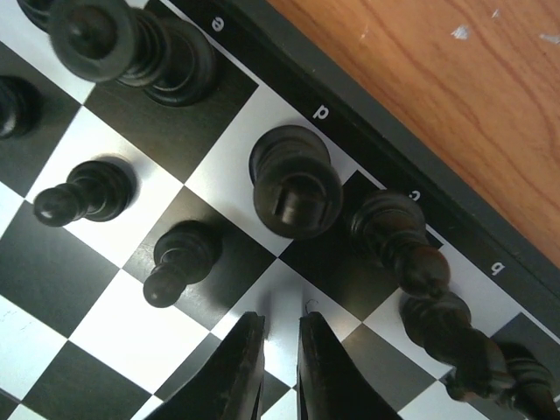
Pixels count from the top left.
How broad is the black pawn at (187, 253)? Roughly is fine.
14 mm
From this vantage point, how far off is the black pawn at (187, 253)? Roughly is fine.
84 mm
